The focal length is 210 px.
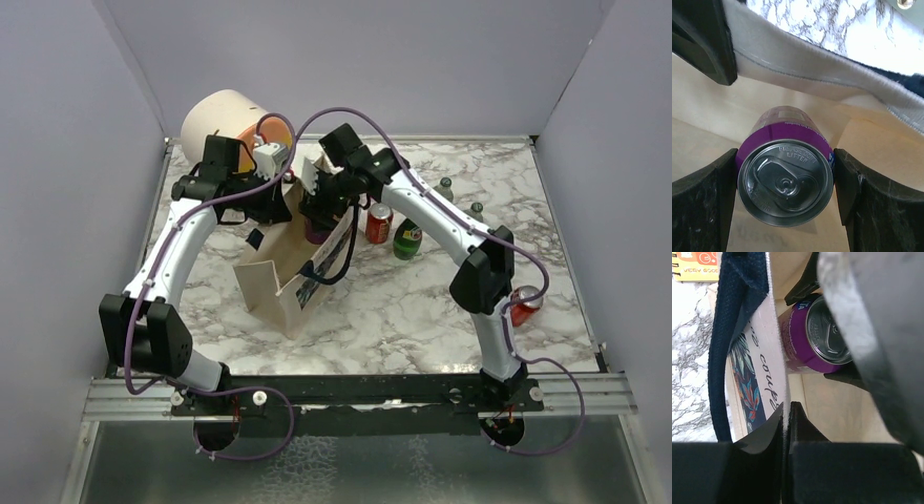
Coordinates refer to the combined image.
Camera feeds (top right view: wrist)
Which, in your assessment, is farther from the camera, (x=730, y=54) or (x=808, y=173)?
(x=808, y=173)

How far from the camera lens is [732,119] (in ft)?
1.023

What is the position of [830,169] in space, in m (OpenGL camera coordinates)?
(0.018, -0.025, -0.118)

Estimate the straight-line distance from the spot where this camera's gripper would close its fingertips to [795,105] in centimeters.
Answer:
17.6

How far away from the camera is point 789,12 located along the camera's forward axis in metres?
0.302

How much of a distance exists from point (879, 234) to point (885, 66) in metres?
0.309

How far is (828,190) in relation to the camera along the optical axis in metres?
0.120

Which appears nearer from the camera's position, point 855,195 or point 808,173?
point 855,195

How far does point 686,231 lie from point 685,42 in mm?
69

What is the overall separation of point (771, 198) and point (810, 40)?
0.847ft

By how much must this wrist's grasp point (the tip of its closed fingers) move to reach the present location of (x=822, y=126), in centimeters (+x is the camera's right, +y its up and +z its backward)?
(4.6, 1.8, -17.6)

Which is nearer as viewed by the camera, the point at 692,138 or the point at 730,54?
the point at 730,54

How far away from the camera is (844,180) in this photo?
0.111 meters

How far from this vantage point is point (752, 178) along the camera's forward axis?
11.5 cm

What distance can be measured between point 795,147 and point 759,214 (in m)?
0.046

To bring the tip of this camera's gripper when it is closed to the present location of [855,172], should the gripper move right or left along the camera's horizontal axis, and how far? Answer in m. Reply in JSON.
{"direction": "right", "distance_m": 0.035}

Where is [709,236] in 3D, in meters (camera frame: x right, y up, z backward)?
(-0.038, -0.047, -0.087)

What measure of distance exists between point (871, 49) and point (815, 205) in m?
0.279

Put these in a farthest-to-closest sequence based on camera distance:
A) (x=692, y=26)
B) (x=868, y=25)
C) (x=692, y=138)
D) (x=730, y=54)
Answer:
1. (x=868, y=25)
2. (x=692, y=138)
3. (x=730, y=54)
4. (x=692, y=26)

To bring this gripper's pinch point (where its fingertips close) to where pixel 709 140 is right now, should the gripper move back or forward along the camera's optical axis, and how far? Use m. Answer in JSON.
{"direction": "forward", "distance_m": 0.139}

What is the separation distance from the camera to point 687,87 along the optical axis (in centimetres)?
29.9

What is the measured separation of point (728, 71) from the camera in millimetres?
94

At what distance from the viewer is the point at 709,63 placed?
0.290 ft

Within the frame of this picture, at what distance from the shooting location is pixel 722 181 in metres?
0.102

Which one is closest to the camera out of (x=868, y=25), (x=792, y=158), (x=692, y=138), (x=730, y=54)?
(x=730, y=54)

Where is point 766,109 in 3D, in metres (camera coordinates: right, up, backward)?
(-0.048, 0.025, -0.315)

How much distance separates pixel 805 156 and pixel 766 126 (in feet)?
0.101
